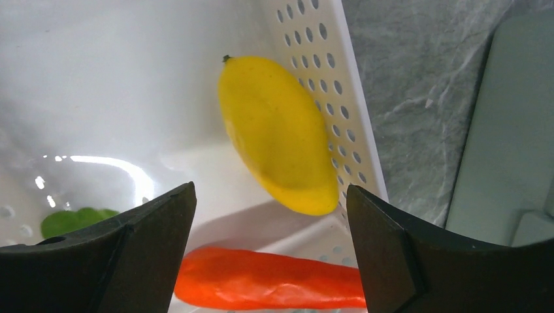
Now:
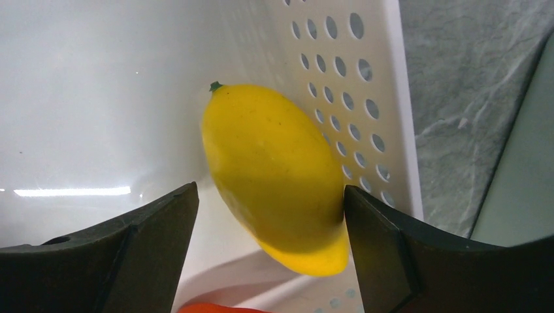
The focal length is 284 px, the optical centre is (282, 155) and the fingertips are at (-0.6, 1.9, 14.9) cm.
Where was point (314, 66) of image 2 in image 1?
[294, 41]
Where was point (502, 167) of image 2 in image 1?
[469, 144]
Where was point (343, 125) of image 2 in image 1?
[317, 87]
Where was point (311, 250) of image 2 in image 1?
[306, 188]
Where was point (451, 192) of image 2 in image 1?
[426, 166]
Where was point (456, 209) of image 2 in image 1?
[433, 184]
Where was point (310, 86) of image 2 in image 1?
[292, 58]
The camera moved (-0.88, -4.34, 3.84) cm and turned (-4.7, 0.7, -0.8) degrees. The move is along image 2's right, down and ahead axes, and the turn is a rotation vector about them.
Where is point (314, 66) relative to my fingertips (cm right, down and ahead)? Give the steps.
Same point in image 1: (294, 41)
Lens distortion: small
Corrected for the turn = (294, 41) rotated by (4.7, -0.7, 0.8) degrees = (293, 13)
Disparity in y = 13 - 66 = -53 px
Pixels from centre = 13 - 155 = -142 px
Depth = (focal length · move down - pixels from centre · move ahead) / disparity = (284 · (-4.34) - (-142) · 3.84) / (-53) = (-1232.56 - (-545.28)) / (-53) = -687.28 / (-53) = 13.0 cm
Right of the camera = (x - centre x) · depth / focal length = (314 - 282) · 13.0 / 284 = 1.5 cm
Down from the camera = (y - centre y) · depth / focal length = (66 - 155) · 13.0 / 284 = -4.1 cm
Offset = (right, down, depth) - fingertips = (1.5, -4.1, 13.0) - (-0.6, 1.9, 14.9) = (2.1, -6.0, -1.9) cm
Between the fingers? no
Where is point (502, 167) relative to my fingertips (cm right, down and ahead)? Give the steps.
Same point in image 1: (469, 144)
Lens distortion: small
Corrected for the turn = (469, 144) rotated by (4.7, -0.7, 0.8) degrees = (465, 123)
Disparity in y = 123 - 167 = -44 px
Pixels from centre = 123 - 155 = -32 px
Depth = (focal length · move down - pixels from centre · move ahead) / disparity = (284 · (-4.34) - (-32) · 3.84) / (-44) = (-1232.56 - (-122.88)) / (-44) = -1109.68 / (-44) = 25.2 cm
Right of the camera ≈ 19.8 cm
Down from the camera ≈ 1.1 cm
Offset = (right, down, depth) - fingertips = (19.8, 1.1, 25.2) - (-0.6, 1.9, 14.9) = (20.4, -0.8, 10.3) cm
Between the fingers? no
